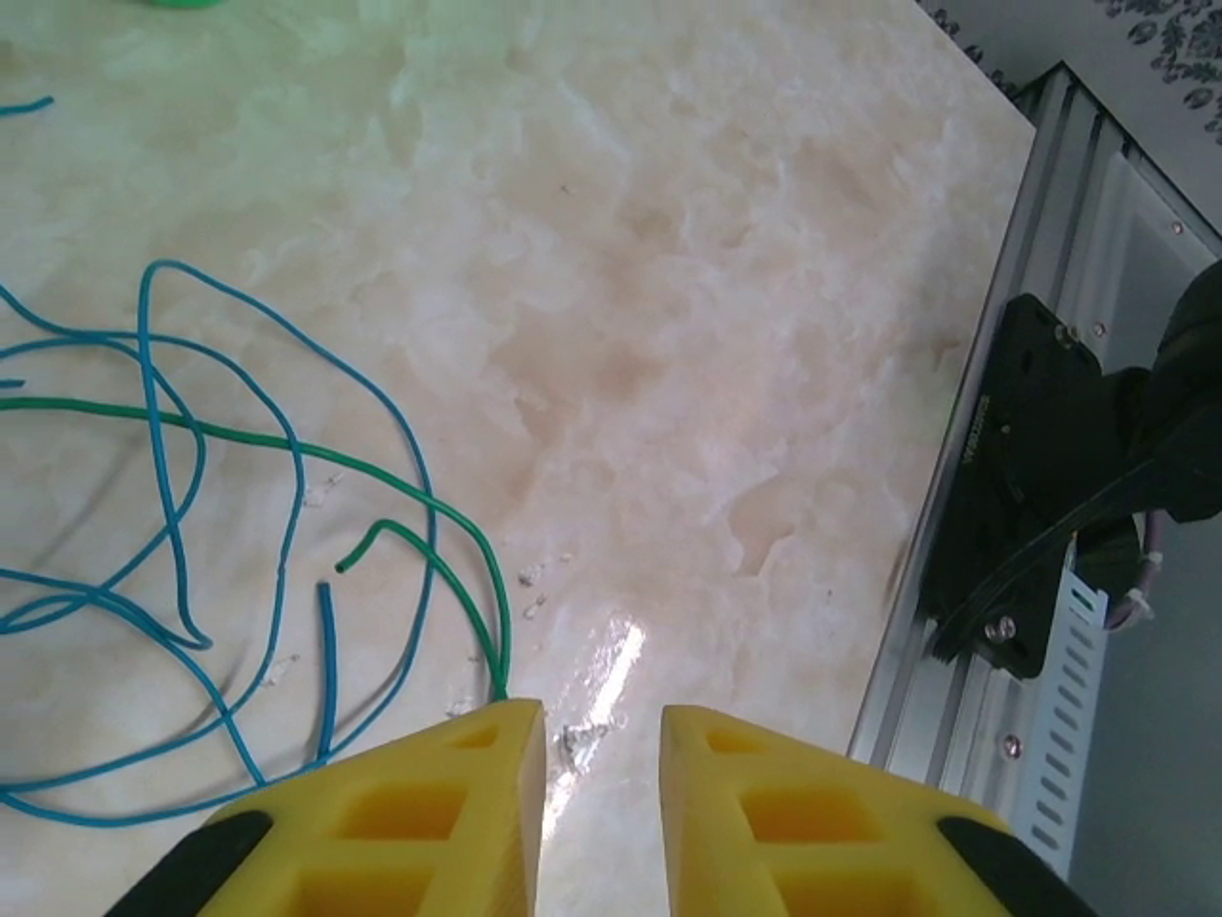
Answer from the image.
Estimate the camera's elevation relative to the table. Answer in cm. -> 23.3 cm
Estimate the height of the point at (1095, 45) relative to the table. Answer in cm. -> 2.1 cm
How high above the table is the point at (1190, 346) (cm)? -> 10.7 cm
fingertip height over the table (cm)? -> 14.4 cm
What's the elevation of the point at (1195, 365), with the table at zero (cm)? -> 10.8 cm
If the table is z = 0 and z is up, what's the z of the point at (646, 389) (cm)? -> 0.0 cm
